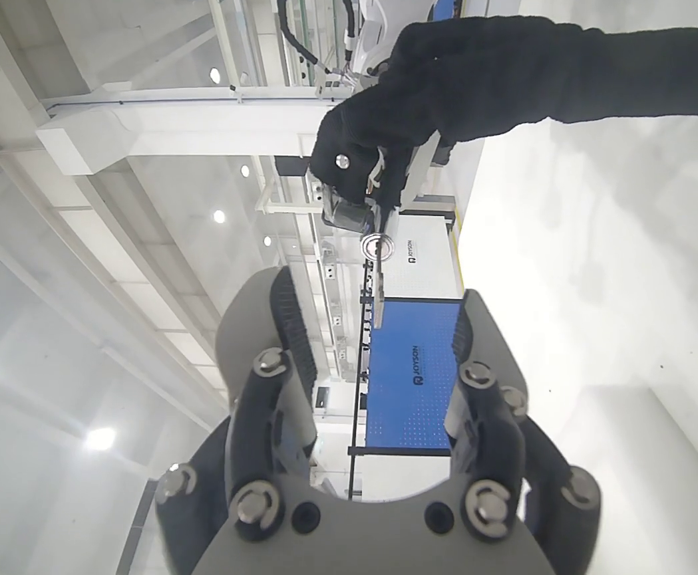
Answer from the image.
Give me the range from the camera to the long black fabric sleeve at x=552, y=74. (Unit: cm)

12.1 centimeters

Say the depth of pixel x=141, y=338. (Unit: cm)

521.6 centimeters

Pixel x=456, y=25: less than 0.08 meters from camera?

no

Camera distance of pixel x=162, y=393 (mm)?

5568 millimeters

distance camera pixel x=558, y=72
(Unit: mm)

120 millimeters

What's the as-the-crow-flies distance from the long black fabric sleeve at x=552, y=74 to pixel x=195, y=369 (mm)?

7089 millimeters

